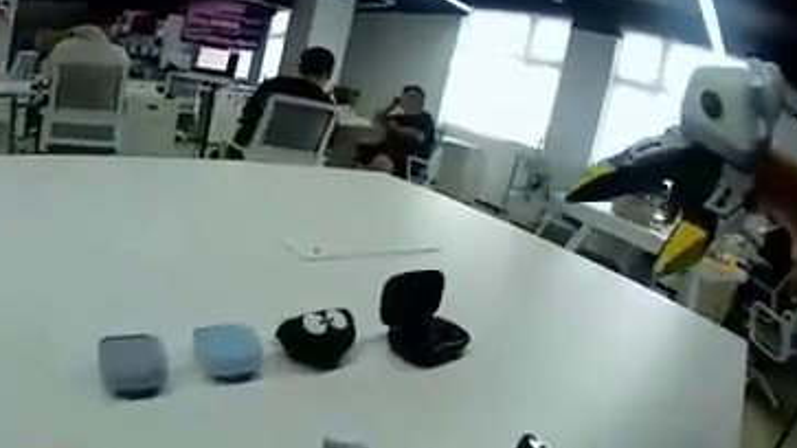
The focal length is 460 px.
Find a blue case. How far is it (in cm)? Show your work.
Pixel: (225, 350)
Endpoints: (228, 326), (228, 381)
Span in the image = 381 - 326 = 55 px
Real span: about 4.3 cm
Distance = focal length * real span / span in the image = 460 * 4.3 / 55 = 36.0 cm
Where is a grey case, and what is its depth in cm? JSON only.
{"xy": [135, 363], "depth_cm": 29.6}
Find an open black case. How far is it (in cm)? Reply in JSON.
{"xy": [420, 317], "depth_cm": 46.7}
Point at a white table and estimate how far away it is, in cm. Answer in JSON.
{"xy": [71, 242], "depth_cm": 49.4}
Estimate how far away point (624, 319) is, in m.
0.654
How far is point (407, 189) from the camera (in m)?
1.268
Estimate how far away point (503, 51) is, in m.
5.079
